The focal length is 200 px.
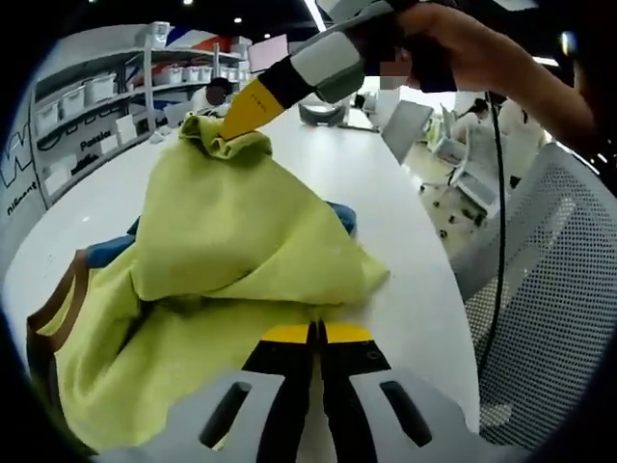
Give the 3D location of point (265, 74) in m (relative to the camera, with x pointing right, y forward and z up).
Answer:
(-0.025, 0.084, 0.084)

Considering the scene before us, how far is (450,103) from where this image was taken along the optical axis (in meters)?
3.086

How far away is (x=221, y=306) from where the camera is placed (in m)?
0.124

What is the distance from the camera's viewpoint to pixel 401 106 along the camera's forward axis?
0.907 metres

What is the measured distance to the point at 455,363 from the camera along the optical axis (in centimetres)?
9.2

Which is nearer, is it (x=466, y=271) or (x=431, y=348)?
(x=431, y=348)

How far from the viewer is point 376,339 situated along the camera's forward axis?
11.4cm

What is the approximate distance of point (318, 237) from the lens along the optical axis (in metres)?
0.121

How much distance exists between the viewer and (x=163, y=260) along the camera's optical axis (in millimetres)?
80

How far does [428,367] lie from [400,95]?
5209 millimetres

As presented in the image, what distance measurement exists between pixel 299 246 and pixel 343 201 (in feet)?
0.469

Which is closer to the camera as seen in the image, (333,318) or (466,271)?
(333,318)

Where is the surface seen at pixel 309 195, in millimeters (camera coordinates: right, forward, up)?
(-2, 129, 23)

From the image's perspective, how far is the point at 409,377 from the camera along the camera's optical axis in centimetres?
5.1

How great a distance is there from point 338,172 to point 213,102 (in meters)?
1.810

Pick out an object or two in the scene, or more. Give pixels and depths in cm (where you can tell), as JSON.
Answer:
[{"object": "white mesh chair", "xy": [564, 289]}, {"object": "white counter", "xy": [386, 174], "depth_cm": 32.6}, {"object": "brown collar band", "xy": [58, 309]}, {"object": "yellow-green garment", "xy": [241, 241], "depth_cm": 10.1}]

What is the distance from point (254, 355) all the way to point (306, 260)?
0.059m

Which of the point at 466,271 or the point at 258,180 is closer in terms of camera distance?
the point at 258,180
